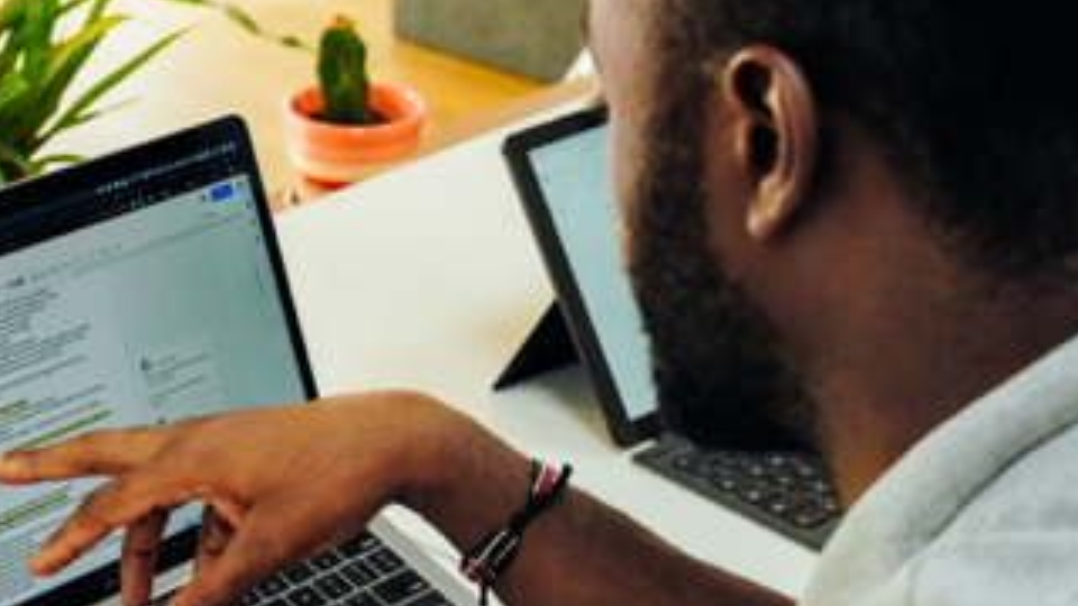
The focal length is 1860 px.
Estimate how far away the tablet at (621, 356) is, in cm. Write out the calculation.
Endpoints: (548, 121), (815, 550)
Physical size ≈ 36.6 cm
Size in the image = sqrt((815 - 548)^2 + (550 - 121)^2) = 505 px
Depth = focal length * physical size / size in the image = 1860 * 36.6 / 505 = 134.8 cm
